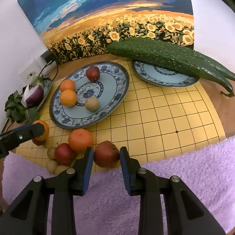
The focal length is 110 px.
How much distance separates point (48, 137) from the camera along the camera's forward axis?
0.191 metres

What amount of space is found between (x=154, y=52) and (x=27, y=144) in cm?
33.7

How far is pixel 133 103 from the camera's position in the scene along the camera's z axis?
0.588 feet

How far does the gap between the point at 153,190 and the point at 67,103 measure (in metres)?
0.189

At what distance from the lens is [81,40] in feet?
0.903

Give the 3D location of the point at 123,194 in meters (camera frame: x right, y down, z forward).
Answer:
(0.009, 0.089, 0.106)

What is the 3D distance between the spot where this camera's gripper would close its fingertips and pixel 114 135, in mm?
35

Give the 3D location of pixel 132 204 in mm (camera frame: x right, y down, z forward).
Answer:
(19, 98, 97)

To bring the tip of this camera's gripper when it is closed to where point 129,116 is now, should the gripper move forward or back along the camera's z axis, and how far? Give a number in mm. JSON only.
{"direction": "forward", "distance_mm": 41}

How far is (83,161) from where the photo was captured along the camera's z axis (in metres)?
0.087

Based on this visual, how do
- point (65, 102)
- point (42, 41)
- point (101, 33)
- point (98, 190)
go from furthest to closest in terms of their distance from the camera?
point (42, 41) → point (101, 33) → point (65, 102) → point (98, 190)

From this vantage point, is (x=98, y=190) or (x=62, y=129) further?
(x=62, y=129)

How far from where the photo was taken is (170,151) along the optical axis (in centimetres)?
12.7

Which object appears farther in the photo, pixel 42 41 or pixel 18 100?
pixel 42 41

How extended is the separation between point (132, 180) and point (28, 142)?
26.4 cm

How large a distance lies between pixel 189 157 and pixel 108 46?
260 mm

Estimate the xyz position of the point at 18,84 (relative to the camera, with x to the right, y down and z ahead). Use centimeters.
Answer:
(-39.4, -14.1, 30.1)

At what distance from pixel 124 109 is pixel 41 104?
0.210 metres

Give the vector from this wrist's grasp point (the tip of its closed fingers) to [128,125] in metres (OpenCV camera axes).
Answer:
(0.027, -0.028, 0.034)

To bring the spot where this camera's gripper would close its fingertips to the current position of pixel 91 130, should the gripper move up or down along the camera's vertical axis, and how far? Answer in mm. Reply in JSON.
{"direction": "up", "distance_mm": 20}

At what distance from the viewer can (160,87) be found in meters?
0.181

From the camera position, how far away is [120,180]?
0.117 metres

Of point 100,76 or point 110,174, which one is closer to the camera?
point 110,174

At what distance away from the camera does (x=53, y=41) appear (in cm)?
28.2

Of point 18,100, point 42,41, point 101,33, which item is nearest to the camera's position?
point 18,100

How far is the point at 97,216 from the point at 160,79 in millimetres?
233

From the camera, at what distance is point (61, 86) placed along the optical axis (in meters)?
0.208
